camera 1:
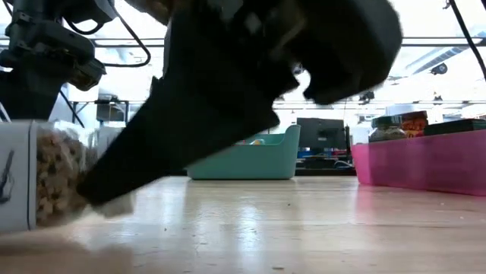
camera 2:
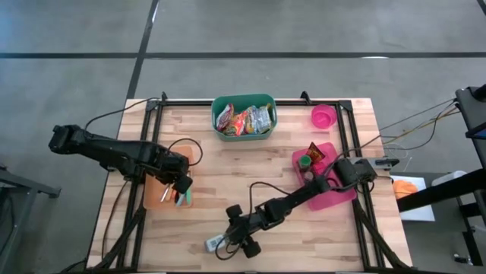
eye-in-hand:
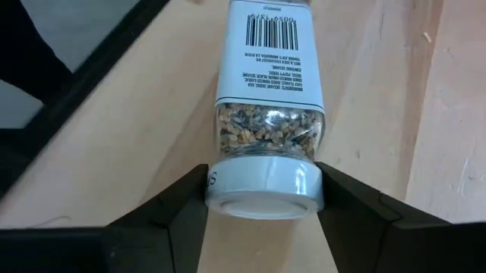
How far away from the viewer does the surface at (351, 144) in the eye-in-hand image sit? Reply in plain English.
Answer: Its depth is about 13.8 cm.
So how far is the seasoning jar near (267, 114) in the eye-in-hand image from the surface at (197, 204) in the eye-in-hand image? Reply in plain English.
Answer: That's roughly 3.9 cm.
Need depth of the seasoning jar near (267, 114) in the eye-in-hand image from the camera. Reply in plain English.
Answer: The camera is 8.6 cm from the seasoning jar near (267, 114) in the eye-in-hand image.
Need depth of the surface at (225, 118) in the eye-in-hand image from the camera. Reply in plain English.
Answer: Close to 9.0 cm.
